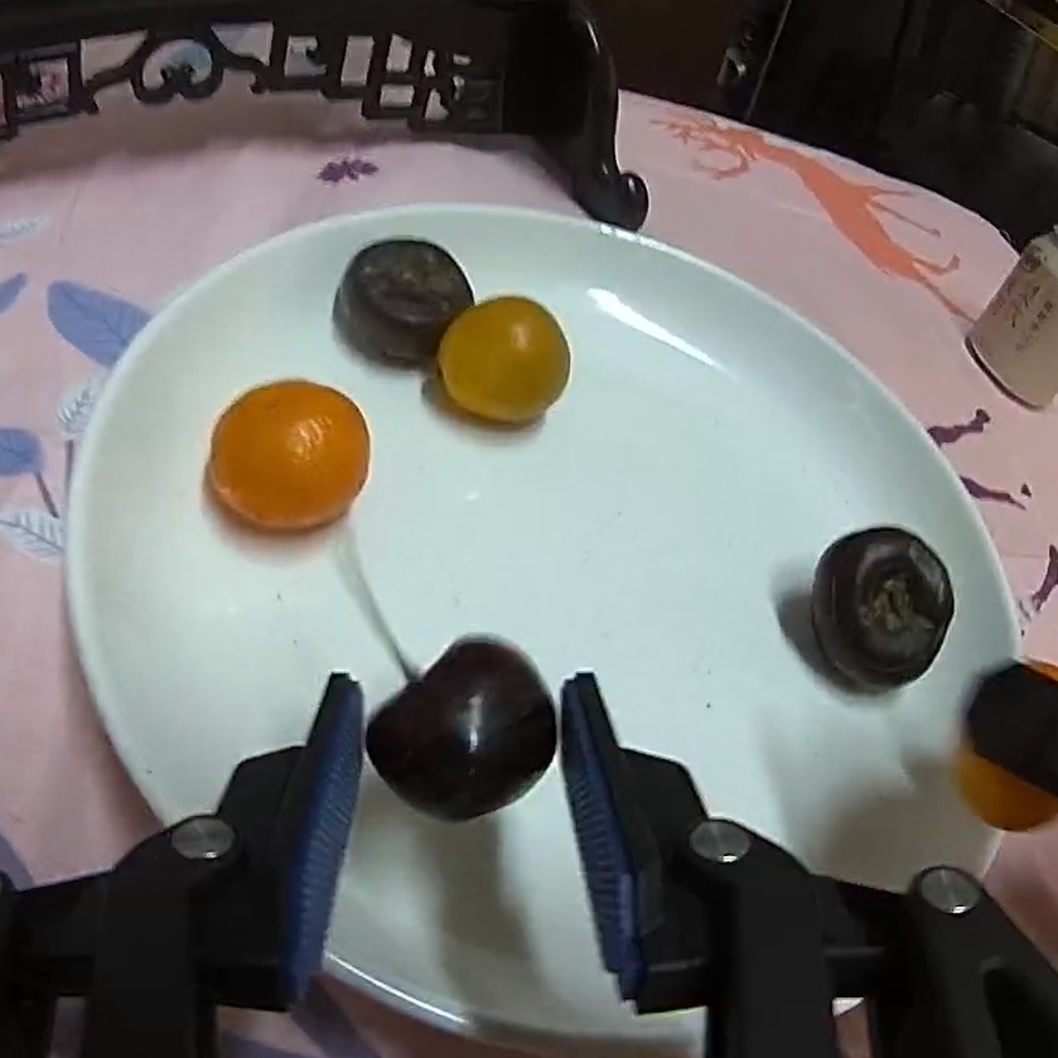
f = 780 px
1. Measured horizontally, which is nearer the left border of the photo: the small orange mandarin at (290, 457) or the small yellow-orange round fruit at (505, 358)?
the small orange mandarin
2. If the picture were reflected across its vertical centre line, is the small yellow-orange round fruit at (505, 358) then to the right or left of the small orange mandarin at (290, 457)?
left
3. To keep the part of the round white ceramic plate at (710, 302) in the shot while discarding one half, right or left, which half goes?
left
